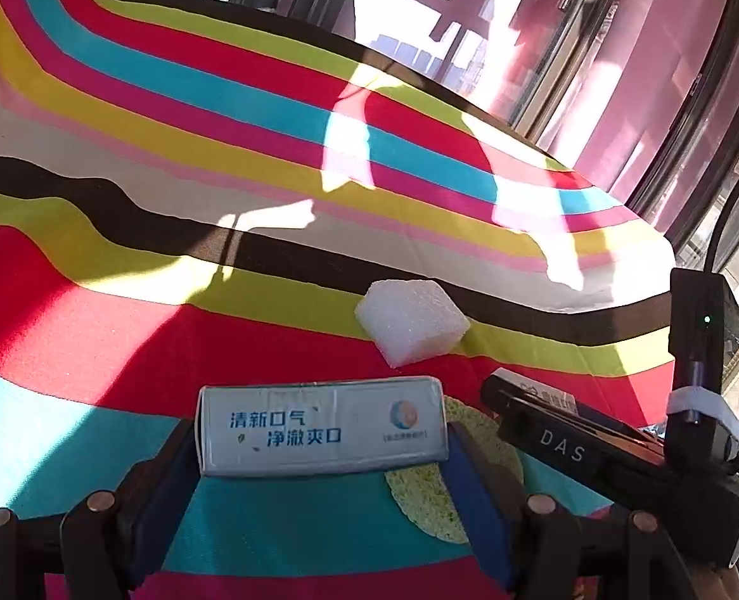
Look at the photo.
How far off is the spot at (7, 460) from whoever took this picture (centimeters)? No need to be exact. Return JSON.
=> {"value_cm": 8}
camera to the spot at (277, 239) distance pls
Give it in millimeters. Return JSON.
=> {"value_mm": 259}
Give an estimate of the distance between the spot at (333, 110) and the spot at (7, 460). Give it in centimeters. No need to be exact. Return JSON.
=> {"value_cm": 43}
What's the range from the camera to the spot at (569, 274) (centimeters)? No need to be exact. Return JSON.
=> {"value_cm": 43}
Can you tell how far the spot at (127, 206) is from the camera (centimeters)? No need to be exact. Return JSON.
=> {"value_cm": 20}
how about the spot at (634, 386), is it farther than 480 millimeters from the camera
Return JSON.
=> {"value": false}
